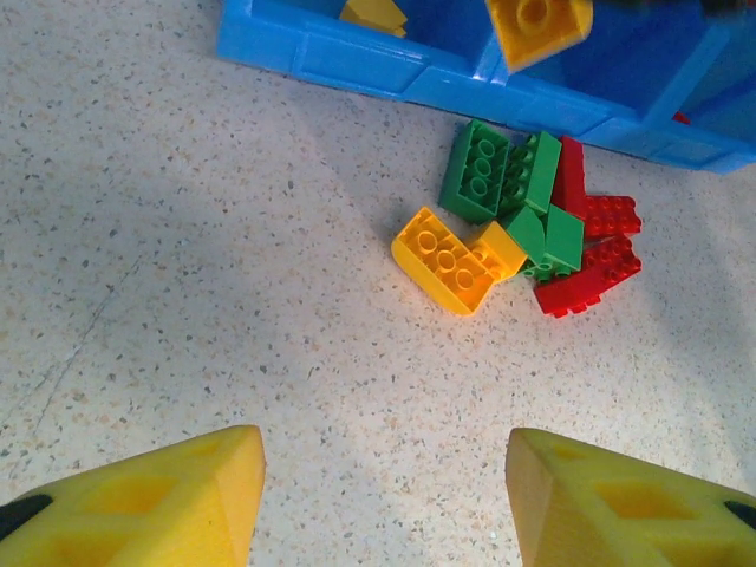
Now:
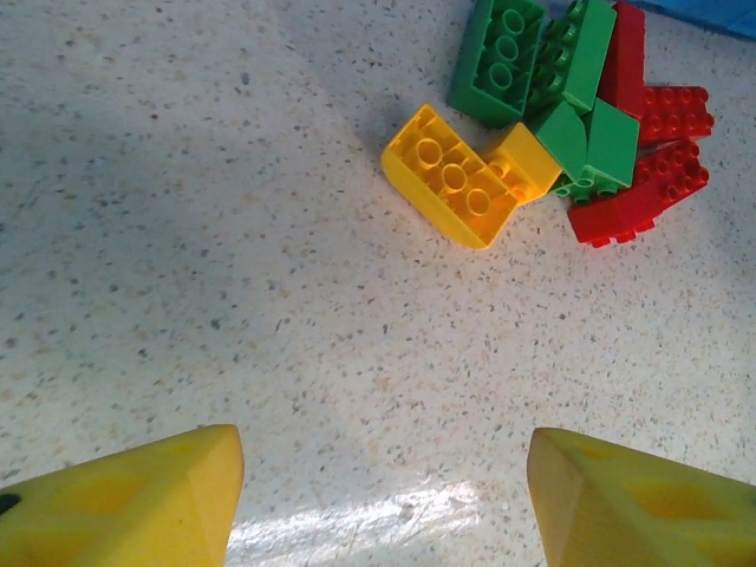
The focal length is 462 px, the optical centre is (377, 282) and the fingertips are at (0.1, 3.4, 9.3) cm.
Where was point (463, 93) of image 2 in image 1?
[451, 198]
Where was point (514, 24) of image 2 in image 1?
[487, 150]
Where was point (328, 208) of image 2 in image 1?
[350, 282]
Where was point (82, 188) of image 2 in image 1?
[171, 261]
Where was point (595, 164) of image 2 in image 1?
[552, 253]
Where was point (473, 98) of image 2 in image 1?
[458, 202]
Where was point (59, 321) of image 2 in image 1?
[147, 362]
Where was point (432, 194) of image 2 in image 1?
[430, 272]
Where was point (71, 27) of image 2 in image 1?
[171, 148]
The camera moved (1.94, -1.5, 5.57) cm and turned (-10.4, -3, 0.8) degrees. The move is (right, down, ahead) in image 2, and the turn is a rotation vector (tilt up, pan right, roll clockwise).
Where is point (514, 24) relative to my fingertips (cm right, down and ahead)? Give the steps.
In image 1: (487, 150)
Lens distortion: small, but there's too little parallax to triangulate reliably
Estimated depth ≈ 23.1 cm
Right of the camera ≈ 6.9 cm
Down from the camera ≈ -13.1 cm
Offset = (right, down, depth) - fingertips = (6.9, -13.1, 23.1) - (0.1, 3.4, 9.3) = (6.8, -16.5, 13.8) cm
Between the fingers? no
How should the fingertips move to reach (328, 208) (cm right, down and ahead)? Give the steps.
In image 1: (350, 282)
Lens distortion: small
Without the rotation = (350, 282) rotated by (10.4, 3, -0.8) degrees = (373, 197)
Parallax in x = 373 - 328 = 45 px
Pixels from centre = 373 - 377 = -4 px
Depth = (focal length × move right - pixels from centre × move ahead) / parallax = (462 × 1.94 - (-4) × 5.57) / 45 = (896.28 - (-22.28)) / 45 = 918.56 / 45 = 20.4 cm
Right of the camera = (x - centre x) × depth / focal length = (328 - 377) × 20.4 / 462 = -2.2 cm
Down from the camera = (y - centre y) × depth / focal length = (208 - 282) × 20.4 / 462 = -3.3 cm
Offset = (right, down, depth) - fingertips = (-2.2, -3.3, 20.4) - (0.1, 3.4, 9.3) = (-2.3, -6.7, 11.1) cm
Between the fingers? no
